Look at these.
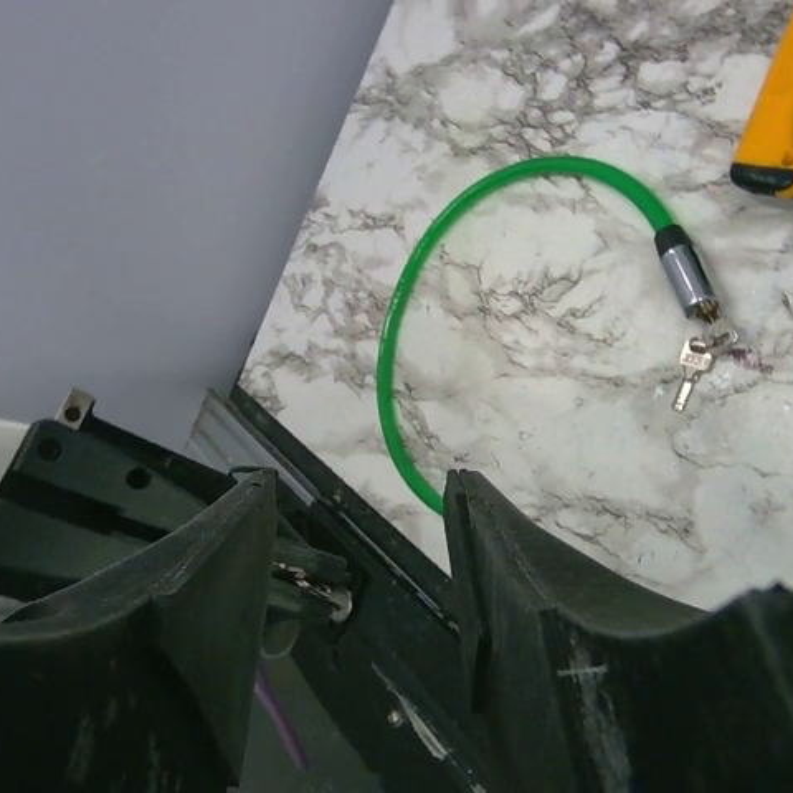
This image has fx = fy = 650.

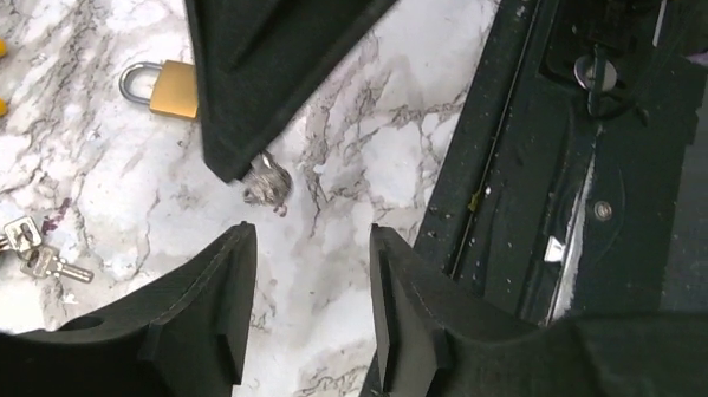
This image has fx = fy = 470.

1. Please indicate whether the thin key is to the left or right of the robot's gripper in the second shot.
left
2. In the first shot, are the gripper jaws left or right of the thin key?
left
